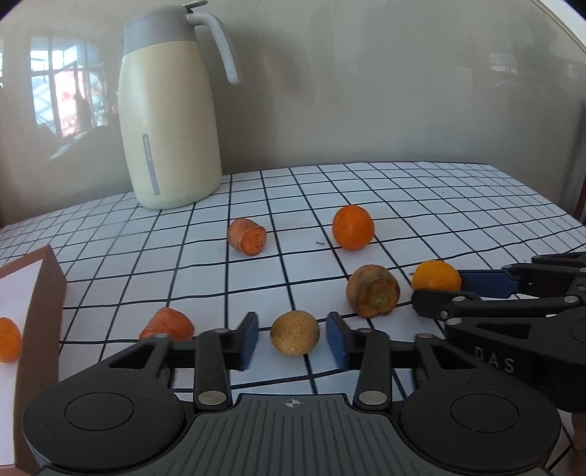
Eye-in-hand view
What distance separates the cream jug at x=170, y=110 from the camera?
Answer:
269 mm.
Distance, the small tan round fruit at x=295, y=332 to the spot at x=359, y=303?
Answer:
51 mm.
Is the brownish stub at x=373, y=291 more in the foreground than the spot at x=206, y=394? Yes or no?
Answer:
No.
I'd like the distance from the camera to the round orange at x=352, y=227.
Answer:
228 mm.
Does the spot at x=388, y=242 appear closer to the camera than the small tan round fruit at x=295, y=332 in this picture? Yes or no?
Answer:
No.
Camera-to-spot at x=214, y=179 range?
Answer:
357 mm.
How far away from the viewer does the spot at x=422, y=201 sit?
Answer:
329 mm.
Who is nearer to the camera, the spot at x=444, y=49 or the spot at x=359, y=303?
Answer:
The spot at x=359, y=303.
